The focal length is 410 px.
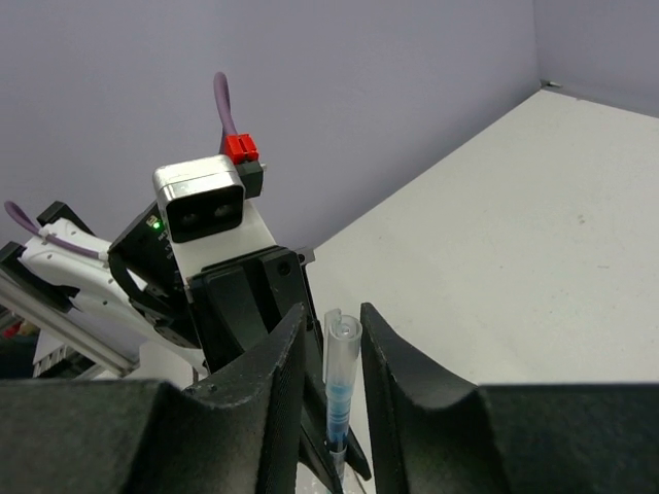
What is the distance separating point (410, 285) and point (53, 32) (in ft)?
1.91

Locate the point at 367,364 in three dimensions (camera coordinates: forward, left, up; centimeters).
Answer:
(11.5, -0.8, -3.2)

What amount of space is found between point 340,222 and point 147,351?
0.45 metres

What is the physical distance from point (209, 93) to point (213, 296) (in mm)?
492

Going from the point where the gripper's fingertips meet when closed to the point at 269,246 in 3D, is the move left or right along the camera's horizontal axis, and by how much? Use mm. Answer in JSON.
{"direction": "left", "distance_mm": 40}

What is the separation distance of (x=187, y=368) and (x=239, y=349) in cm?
54.6

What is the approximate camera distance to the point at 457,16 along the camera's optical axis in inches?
28.29

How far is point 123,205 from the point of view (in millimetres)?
628

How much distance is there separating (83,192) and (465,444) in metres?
0.69

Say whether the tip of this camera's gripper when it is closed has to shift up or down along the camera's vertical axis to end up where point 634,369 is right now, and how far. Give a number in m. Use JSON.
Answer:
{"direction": "down", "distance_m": 0.108}

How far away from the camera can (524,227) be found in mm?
616

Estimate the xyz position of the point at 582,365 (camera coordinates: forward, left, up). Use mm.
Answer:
(455, -278, -128)

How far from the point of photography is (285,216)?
769mm

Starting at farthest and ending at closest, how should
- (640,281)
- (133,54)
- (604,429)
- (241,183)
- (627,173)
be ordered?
(627,173)
(133,54)
(640,281)
(241,183)
(604,429)

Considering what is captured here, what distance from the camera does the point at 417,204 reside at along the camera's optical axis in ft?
2.47

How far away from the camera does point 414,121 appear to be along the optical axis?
31.01 inches

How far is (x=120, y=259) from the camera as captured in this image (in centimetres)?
27.5

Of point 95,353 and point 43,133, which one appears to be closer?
point 43,133

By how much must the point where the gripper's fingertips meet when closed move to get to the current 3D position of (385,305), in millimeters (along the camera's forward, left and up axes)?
(477, -75, -62)

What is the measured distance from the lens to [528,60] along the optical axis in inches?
32.91

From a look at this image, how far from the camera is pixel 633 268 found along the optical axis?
0.51 m

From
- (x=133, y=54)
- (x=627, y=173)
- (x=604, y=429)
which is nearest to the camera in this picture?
(x=604, y=429)

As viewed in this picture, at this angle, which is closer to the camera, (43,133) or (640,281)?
(640,281)

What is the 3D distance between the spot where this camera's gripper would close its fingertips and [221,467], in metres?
0.10

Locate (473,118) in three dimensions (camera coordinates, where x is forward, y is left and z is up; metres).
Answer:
(0.849, -0.285, 0.283)

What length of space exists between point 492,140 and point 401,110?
0.628 ft

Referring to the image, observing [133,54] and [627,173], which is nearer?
[133,54]
